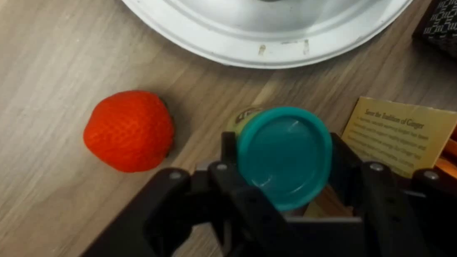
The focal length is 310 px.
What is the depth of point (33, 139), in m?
0.186
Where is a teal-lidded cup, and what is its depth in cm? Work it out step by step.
Location: (283, 135)
Edges: (271, 108), (300, 206)
Size in pixels = sqrt((300 - 271)^2 + (206 - 108)^2) = 102 px
Real size ≈ 5.2 cm
Distance from the camera = focal length * real size / size in pixels = 310 * 5.2 / 102 = 15.8 cm
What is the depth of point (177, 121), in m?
0.194
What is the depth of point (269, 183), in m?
0.154
